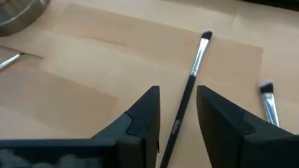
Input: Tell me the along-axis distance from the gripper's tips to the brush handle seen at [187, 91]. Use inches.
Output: ~2.5 in
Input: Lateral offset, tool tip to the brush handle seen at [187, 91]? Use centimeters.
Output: 1.1 cm right
